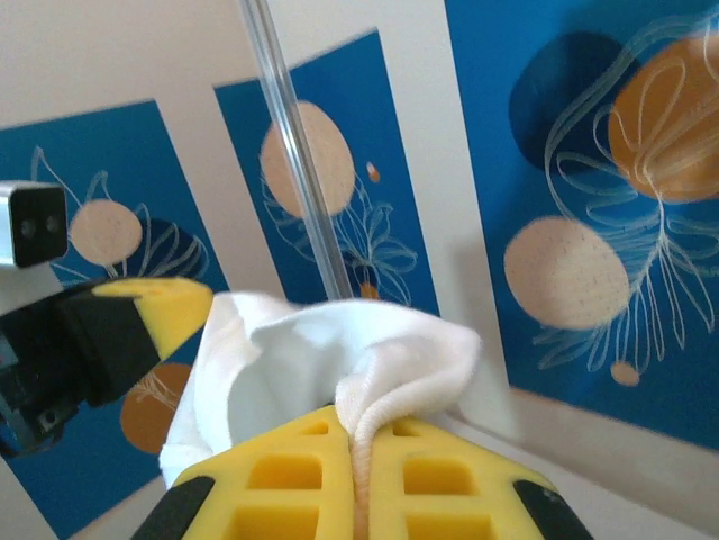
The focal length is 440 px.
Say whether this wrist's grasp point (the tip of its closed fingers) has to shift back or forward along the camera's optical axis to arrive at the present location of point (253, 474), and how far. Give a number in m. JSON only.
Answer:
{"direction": "back", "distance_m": 0.028}

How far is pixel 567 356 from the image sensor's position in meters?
0.654

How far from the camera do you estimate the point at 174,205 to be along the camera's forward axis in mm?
765

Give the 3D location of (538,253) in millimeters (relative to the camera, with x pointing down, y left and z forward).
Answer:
(-23, -255, 620)

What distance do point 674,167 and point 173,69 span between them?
2.423ft

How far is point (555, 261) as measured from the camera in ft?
1.987

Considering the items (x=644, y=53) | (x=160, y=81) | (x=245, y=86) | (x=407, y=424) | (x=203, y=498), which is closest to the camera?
(x=203, y=498)

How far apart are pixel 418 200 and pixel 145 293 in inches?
22.36

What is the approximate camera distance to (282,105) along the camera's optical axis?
0.851 metres

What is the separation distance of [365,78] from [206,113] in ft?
0.961

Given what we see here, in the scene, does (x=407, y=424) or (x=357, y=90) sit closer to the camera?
(x=407, y=424)

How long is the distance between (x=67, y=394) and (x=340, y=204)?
70.9 cm

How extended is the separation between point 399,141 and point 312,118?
0.219 m

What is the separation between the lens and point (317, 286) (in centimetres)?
98.1

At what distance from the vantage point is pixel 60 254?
0.247m

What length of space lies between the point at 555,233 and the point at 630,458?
359 mm

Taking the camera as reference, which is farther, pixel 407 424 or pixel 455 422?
pixel 455 422

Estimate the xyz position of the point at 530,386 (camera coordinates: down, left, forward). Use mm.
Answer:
(194, -289, 732)

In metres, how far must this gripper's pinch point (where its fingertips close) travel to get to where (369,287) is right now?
0.859

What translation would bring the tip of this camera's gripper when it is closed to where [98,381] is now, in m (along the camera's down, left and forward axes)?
(0.026, 0.141, 0.141)

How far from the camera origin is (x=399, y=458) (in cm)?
7.0

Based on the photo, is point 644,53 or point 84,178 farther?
point 84,178

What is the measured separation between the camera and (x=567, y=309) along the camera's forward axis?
62.2 centimetres

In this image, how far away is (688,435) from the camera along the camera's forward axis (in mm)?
569

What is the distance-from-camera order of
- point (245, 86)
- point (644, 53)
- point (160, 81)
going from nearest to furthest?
point (644, 53) → point (160, 81) → point (245, 86)

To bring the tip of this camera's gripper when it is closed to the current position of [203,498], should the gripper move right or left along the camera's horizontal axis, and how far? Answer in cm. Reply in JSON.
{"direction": "left", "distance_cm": 2.2}

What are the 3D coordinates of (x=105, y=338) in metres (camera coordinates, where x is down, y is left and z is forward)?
(0.035, 0.131, 0.228)
